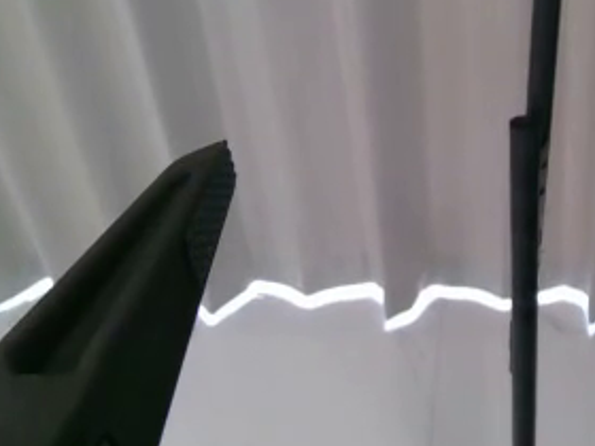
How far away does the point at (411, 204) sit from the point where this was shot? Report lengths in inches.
54.1 in

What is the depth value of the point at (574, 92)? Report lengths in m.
1.149 m

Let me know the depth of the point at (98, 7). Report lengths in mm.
1268 mm

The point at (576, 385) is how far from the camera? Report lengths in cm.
123.0 cm

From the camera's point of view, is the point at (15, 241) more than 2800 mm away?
no

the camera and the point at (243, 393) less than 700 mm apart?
no

